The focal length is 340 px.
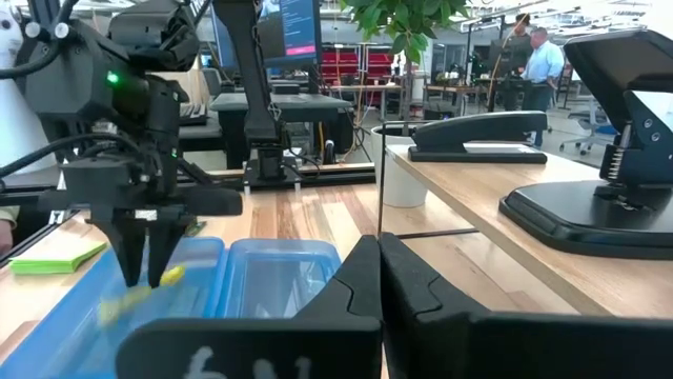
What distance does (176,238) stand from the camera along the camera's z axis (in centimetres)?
34.6

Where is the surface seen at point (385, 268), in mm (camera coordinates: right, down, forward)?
(11, 19, 83)

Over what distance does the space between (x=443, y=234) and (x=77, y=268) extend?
54.7 cm

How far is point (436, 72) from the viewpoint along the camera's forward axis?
4.252 meters

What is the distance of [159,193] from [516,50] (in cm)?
462.5

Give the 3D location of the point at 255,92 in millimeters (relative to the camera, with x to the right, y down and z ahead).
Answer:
(-157, -187, 642)

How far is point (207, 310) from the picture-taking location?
36.2 cm

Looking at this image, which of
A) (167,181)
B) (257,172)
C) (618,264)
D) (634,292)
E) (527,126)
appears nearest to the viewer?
(634,292)

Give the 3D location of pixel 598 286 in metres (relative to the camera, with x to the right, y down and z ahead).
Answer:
(0.131, 0.048, 0.169)

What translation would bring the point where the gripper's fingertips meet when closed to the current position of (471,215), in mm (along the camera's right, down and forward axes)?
(95, 0, 162)

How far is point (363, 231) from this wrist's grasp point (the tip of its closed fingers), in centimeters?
48.2

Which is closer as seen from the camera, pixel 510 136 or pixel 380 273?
pixel 380 273

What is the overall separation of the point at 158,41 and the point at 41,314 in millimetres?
328

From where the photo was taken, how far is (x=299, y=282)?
423 millimetres

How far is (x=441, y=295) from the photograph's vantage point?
0.218ft

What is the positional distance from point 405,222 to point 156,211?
1.380 ft

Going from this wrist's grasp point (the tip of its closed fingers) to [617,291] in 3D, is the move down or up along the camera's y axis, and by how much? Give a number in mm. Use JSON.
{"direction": "down", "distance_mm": 31}

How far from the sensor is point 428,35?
1.882ft

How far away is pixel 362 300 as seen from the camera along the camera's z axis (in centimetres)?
6.5

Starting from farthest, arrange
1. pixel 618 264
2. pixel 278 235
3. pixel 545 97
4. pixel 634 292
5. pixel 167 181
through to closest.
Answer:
pixel 545 97, pixel 278 235, pixel 167 181, pixel 618 264, pixel 634 292

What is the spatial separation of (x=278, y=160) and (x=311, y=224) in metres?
0.215

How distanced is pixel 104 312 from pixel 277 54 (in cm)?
95.1

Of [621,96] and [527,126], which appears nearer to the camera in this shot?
[621,96]

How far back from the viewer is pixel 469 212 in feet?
0.895

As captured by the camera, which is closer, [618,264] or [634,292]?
[634,292]

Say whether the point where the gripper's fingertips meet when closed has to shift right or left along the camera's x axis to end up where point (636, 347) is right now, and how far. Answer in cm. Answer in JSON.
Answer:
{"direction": "right", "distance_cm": 2.0}

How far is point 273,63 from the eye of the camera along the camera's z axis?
3.722 ft
